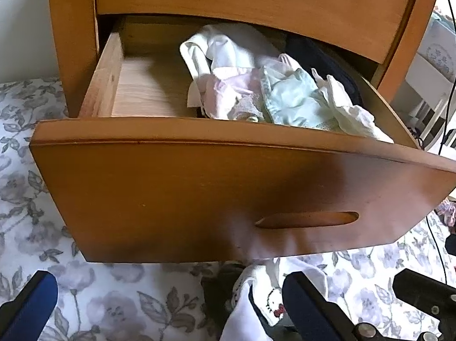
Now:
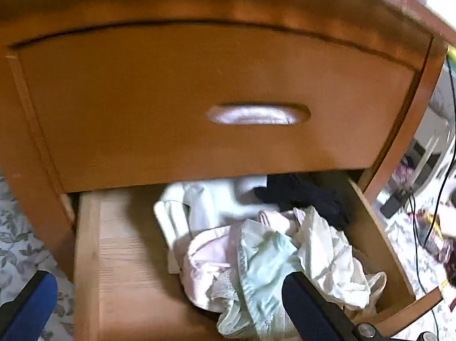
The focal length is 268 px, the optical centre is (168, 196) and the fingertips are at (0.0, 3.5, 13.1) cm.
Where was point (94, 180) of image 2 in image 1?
[128, 2]
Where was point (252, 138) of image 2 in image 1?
out of view
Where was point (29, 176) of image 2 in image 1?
out of view
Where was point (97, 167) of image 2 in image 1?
out of view
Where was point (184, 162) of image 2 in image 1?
out of view
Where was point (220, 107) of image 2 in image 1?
out of view
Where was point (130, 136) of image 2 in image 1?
out of view
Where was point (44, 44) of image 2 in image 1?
out of view
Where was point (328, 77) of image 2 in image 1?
out of view
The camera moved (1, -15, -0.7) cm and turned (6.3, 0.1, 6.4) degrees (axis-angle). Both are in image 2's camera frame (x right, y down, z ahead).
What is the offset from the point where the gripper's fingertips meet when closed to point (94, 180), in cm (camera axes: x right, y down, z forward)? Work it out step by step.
Match in image 1: (128, 2)
Lens distortion: too large to triangulate
Depth ≈ 24.2 cm
Right of the camera = (x - centre x) × depth / focal length = (94 - 168) × 24.2 / 268 = -6.7 cm
Down from the camera = (y - centre y) × depth / focal length = (180 - 196) × 24.2 / 268 = -1.4 cm
Offset = (right, down, depth) - fingertips = (-6.7, -1.4, 24.2) - (0.0, 3.5, 13.1) = (-6.7, -4.9, 11.1) cm
Between the fingers? no
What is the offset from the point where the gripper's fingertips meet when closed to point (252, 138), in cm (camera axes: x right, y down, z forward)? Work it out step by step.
Match in image 1: out of view, so can't triangulate
Depth ≈ 22.7 cm
Right of the camera ≈ 7.5 cm
Down from the camera ≈ -5.3 cm
Offset = (right, down, depth) - fingertips = (7.5, -5.3, 22.7) - (0.0, 3.5, 13.1) = (7.5, -8.8, 9.6) cm
Between the fingers? no
